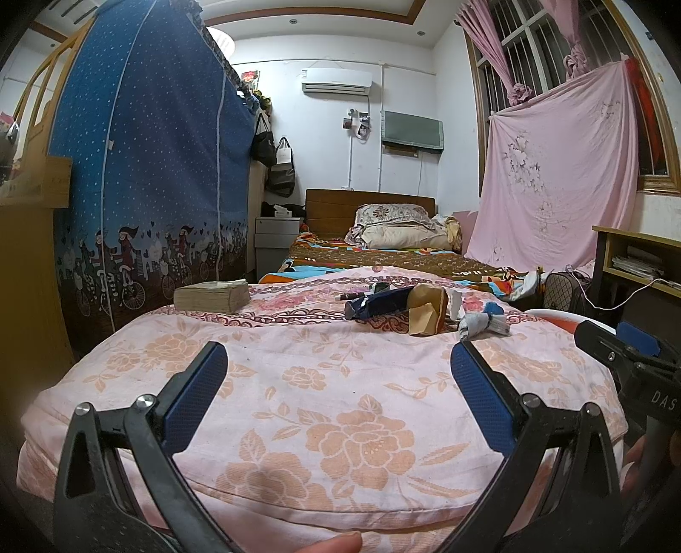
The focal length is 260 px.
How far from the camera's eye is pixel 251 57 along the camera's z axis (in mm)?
2325

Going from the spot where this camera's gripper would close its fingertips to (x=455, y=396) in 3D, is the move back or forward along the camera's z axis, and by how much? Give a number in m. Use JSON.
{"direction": "forward", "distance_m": 0.029}

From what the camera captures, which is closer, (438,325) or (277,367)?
(277,367)

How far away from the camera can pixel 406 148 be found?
8.720ft

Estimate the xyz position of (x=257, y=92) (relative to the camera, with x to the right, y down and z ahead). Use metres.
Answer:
(-0.790, -1.812, 2.110)

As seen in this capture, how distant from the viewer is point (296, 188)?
8.880ft

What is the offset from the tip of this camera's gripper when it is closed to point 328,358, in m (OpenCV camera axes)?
(-0.007, 0.044, 0.097)

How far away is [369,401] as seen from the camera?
0.167 meters

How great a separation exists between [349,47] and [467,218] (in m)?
2.524

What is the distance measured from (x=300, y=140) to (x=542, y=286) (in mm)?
2633

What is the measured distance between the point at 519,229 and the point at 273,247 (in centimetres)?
199.4

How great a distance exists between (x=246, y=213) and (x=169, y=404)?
2.013m

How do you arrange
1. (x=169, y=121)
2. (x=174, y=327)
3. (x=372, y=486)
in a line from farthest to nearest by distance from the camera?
(x=169, y=121) > (x=174, y=327) > (x=372, y=486)

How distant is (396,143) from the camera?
2619 mm

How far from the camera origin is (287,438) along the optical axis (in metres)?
0.120

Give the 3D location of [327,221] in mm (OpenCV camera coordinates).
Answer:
(-91, -511, 2671)

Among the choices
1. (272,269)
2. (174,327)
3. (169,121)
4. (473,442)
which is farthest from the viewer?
(272,269)

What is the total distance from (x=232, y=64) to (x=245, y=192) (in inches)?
86.04

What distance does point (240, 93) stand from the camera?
4.779ft

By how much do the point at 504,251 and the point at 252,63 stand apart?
11.034 feet

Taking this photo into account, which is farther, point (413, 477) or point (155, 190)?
point (155, 190)

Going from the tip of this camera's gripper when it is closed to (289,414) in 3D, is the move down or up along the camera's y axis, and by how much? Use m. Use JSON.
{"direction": "down", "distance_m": 0.053}

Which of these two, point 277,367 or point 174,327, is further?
point 174,327

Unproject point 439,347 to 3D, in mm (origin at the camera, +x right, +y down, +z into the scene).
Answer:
(103, 76, 239)

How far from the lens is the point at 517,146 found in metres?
1.358

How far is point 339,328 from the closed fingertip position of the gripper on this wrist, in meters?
0.137

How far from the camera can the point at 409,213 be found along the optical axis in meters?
2.294
